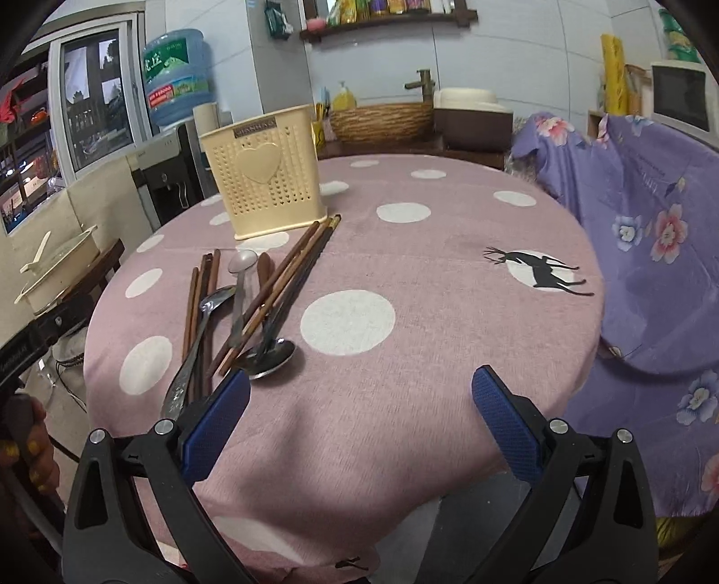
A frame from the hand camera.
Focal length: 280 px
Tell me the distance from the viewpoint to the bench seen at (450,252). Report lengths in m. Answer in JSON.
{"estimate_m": 0.259}

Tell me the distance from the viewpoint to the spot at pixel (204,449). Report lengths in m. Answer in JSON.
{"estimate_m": 0.066}

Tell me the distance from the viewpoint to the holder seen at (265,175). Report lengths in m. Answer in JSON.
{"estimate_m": 0.302}

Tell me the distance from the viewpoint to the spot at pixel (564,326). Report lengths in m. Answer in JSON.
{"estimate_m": 0.164}

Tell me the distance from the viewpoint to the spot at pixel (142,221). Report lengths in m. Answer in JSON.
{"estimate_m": 0.848}

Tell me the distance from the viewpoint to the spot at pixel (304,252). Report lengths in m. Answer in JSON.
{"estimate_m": 0.275}

